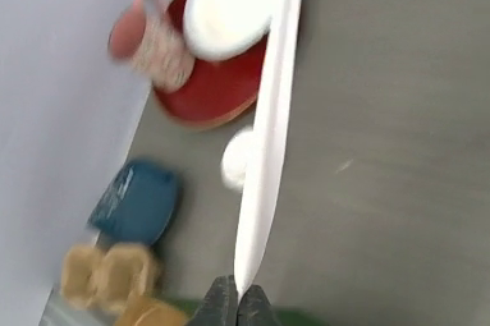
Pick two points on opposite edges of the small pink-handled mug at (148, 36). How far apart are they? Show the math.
Physical span ≈ 13.6 cm
Edges: (122, 15), (191, 72)
Span in the image = sqrt((191 - 122)^2 + (72 - 15)^2) = 89 px
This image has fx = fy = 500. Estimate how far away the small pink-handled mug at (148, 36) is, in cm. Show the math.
Distance = focal length * physical span / span in the image = 500 * 13.6 / 89 = 76.4 cm
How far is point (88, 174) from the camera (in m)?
0.94
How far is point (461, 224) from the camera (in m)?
0.55
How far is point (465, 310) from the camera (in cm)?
52.9
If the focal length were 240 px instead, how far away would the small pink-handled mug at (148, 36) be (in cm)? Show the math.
Distance = focal length * physical span / span in the image = 240 * 13.6 / 89 = 36.7 cm
